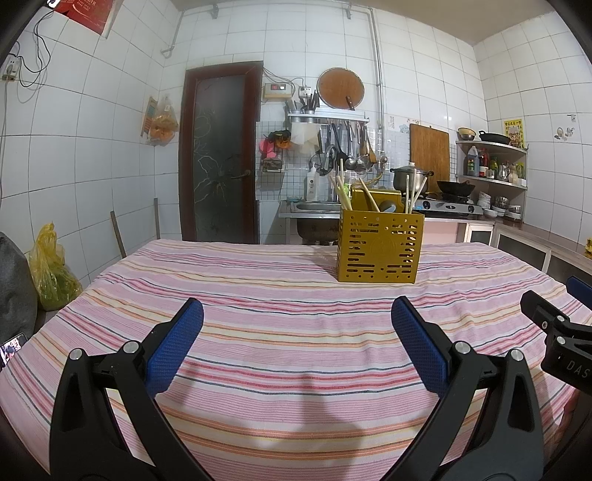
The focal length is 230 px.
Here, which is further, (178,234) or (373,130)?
(178,234)

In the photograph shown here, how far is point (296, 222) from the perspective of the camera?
1272 mm

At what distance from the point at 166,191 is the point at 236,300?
168.7 cm

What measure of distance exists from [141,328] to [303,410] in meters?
0.213

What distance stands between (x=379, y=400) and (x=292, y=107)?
1684 millimetres

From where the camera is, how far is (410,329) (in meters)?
0.082

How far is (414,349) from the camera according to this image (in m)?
0.076

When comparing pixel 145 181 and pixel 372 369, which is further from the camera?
pixel 145 181

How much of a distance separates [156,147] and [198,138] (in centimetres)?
39.1

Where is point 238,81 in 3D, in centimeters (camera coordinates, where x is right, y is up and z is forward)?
(-44.6, 119.1, 144.5)

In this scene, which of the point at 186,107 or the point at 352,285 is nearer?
the point at 352,285

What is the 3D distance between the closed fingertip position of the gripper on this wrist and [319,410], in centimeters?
11.4

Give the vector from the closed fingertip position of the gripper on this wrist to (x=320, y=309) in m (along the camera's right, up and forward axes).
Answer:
(0.035, -0.069, 0.178)

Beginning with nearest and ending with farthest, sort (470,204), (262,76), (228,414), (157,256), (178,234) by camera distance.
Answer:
1. (228,414)
2. (157,256)
3. (470,204)
4. (262,76)
5. (178,234)

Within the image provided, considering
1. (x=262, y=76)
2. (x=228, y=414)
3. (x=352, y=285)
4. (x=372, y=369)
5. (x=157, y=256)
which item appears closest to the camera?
(x=228, y=414)

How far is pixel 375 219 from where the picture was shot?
36.9 centimetres

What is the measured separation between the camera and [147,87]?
121.4 centimetres

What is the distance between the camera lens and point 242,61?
1.389 metres

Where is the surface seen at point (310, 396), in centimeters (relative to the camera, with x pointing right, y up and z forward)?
(1.3, -14.1, 16.5)

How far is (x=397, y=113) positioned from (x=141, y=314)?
1981 millimetres

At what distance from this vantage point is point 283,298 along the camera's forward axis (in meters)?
0.335

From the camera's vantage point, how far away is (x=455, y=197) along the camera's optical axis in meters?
1.321

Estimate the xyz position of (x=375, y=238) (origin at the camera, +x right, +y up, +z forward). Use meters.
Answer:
(0.137, -0.005, 0.377)

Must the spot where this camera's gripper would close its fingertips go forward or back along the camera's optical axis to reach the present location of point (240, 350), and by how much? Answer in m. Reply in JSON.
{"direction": "forward", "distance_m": 0.089}

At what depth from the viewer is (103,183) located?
981 mm

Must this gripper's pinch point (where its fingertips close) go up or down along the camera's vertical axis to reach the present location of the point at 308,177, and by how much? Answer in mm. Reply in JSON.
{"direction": "up", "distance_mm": 443}

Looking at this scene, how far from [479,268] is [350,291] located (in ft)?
1.146
